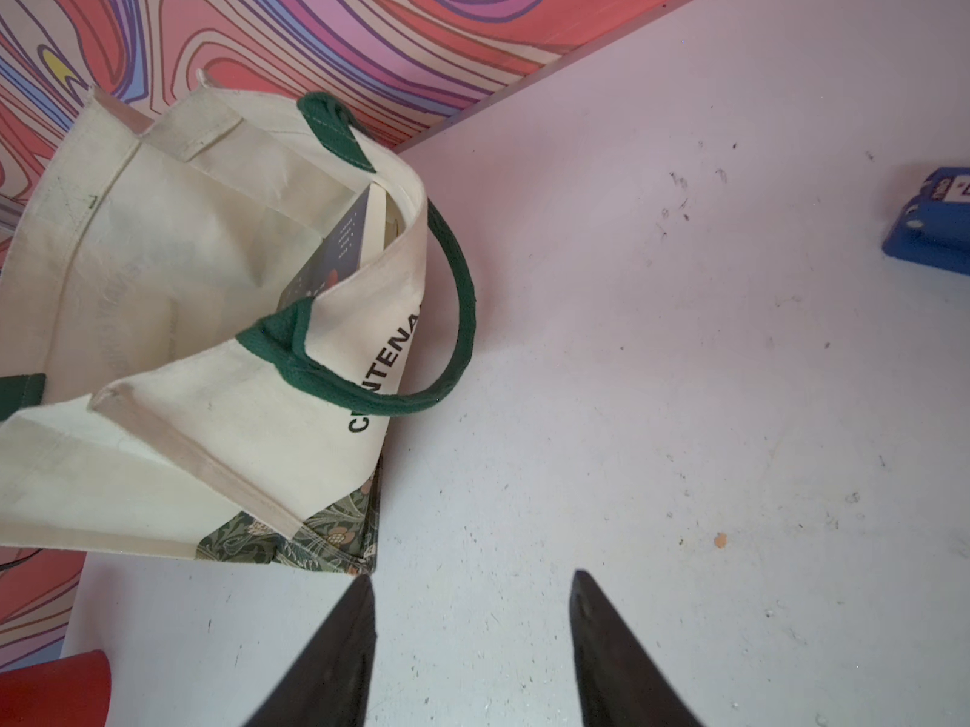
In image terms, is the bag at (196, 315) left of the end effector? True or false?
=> true
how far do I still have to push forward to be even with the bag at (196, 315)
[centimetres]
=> approximately 28.9 centimeters
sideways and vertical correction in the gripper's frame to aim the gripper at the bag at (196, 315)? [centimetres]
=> left 26.0 centimeters; down 4.3 centimeters
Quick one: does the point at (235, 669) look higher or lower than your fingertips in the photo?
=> lower
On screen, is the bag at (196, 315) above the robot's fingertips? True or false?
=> true
